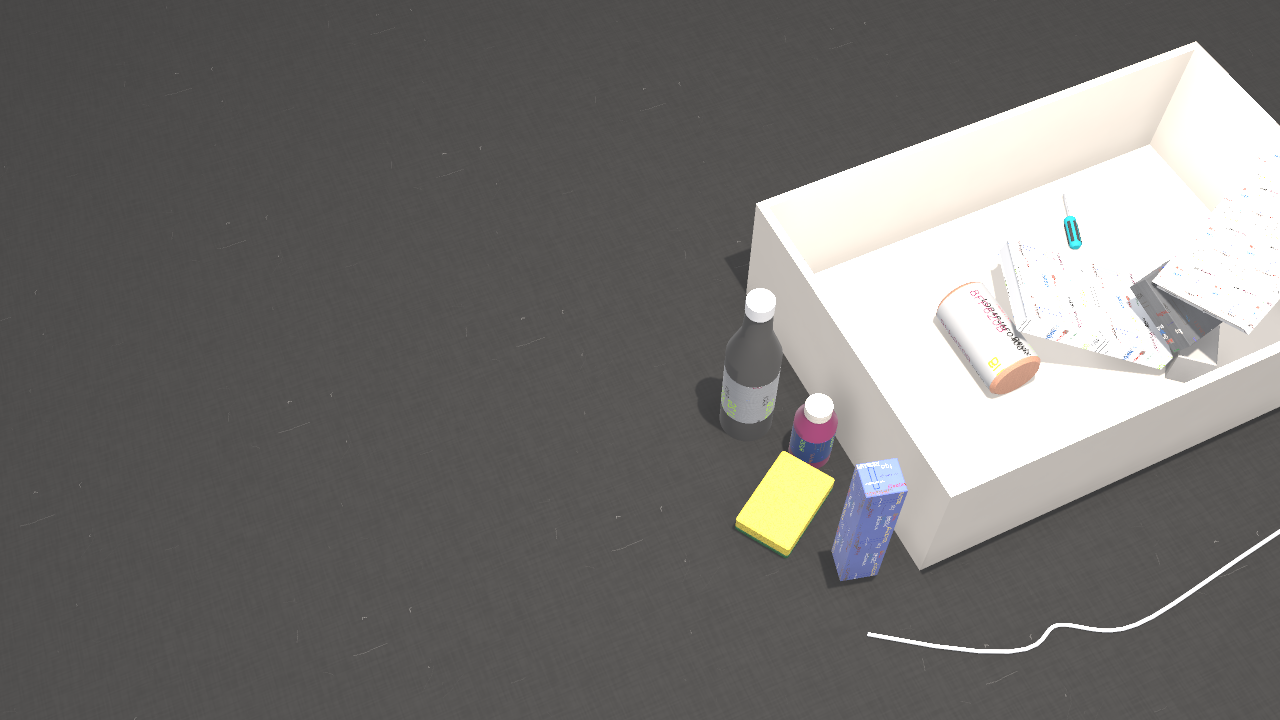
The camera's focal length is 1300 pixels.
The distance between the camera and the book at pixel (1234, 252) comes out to 139 cm.
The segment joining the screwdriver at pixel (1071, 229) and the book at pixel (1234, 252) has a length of 25 cm.
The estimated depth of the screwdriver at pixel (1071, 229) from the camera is 161 cm.
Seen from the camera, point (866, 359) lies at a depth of 133 cm.
